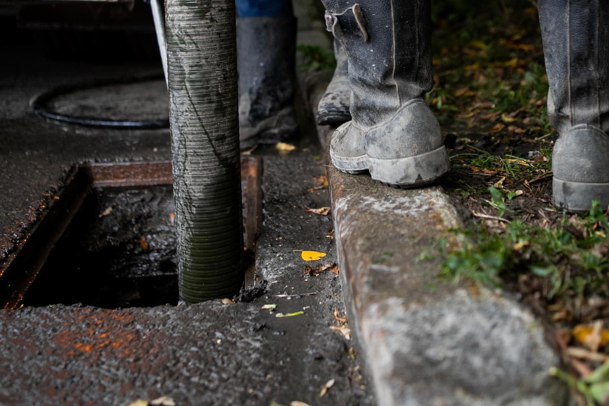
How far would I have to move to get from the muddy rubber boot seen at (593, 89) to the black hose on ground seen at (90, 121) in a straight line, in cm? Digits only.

123

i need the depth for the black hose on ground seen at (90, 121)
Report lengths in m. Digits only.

2.19

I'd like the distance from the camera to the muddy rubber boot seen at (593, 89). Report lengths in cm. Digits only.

134

